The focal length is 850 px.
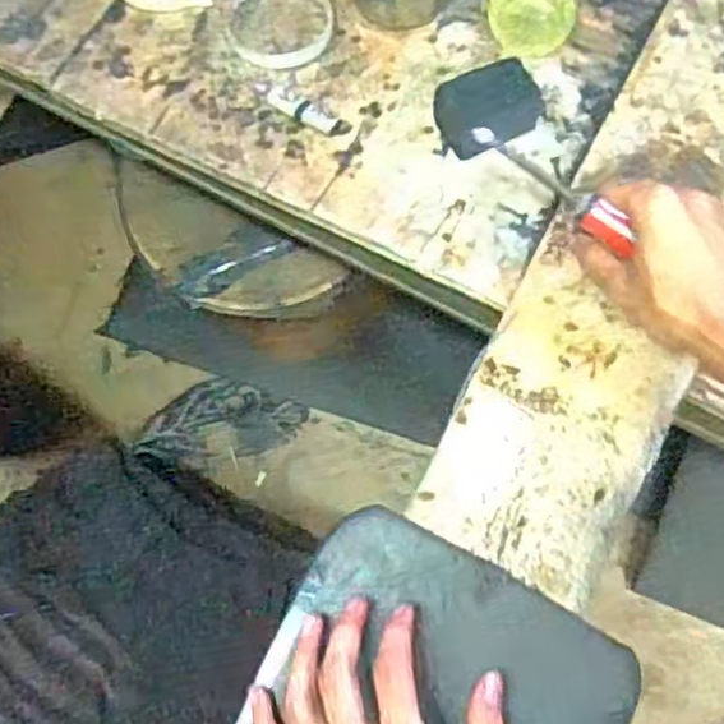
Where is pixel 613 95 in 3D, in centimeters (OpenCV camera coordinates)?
(18.8, -19.9, 62.2)

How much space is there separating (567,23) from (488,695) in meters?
0.475

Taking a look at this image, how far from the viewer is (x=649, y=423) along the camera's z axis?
1.728 ft

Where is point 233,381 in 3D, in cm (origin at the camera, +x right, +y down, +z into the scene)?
(-21.2, 3.1, 142.3)

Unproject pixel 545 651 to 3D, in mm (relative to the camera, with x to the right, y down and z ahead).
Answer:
(107, 168, 489)

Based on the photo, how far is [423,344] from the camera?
139.5 centimetres

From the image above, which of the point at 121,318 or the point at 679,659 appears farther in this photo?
the point at 121,318

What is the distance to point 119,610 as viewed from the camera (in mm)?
758

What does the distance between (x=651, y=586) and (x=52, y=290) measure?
3.589 feet

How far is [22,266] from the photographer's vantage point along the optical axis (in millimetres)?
1468

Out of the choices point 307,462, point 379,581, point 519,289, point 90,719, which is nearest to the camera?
point 379,581

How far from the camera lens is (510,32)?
0.634 metres

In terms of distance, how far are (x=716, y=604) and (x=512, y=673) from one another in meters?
0.981

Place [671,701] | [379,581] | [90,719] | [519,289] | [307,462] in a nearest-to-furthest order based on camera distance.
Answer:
1. [379,581]
2. [519,289]
3. [90,719]
4. [671,701]
5. [307,462]

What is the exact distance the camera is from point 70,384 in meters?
1.466

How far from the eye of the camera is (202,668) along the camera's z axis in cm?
78.3

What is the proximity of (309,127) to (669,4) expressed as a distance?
0.950ft

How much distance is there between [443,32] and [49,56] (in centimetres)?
30.4

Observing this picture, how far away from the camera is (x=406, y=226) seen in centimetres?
60.4

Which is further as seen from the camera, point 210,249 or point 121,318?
point 121,318

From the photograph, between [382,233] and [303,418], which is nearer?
[382,233]

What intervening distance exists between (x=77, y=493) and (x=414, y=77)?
0.460 m

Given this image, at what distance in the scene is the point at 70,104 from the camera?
26.04 inches
